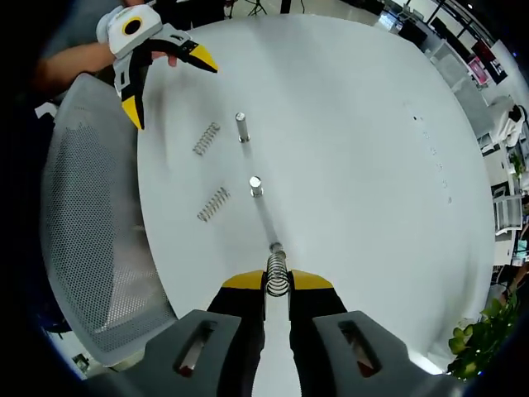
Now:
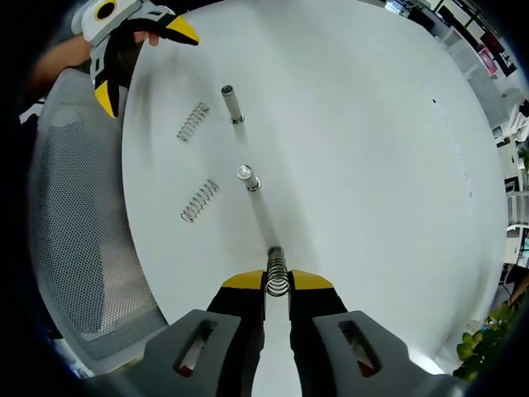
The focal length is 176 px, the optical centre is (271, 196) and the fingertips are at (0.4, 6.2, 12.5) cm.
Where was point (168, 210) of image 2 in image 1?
[183, 213]
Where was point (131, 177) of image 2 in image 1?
[148, 183]
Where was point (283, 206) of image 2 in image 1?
[283, 213]
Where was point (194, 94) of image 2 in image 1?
[206, 113]
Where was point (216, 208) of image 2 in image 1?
[227, 213]
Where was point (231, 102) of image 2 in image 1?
[241, 124]
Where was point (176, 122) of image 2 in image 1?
[190, 136]
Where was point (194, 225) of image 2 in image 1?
[207, 226]
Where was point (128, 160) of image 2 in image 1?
[144, 167]
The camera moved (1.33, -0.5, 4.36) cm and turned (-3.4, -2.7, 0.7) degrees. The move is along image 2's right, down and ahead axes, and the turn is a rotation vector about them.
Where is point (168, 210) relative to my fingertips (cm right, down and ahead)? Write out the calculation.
Match in image 1: (183, 213)
Lens distortion: too large to triangulate
Depth by eye ≈ 18.3 cm
Right of the camera ≈ -12.3 cm
Down from the camera ≈ 1.7 cm
From the fingertips = (right, down, depth) − fingertips = (-12.3, 1.7, 18.3) − (0.4, 6.2, 12.5) = (-12.7, -4.5, 5.8) cm
Is that point where the fingertips would close? no
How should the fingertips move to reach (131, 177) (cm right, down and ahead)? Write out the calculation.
Match in image 1: (148, 183)
Lens distortion: too large to triangulate
Depth by eye ≈ 18.8 cm
Right of the camera ≈ -19.6 cm
Down from the camera ≈ -2.7 cm
From the fingertips = (right, down, depth) − fingertips = (-19.6, -2.7, 18.8) − (0.4, 6.2, 12.5) = (-20.0, -8.9, 6.3) cm
Is that point where the fingertips would close? no
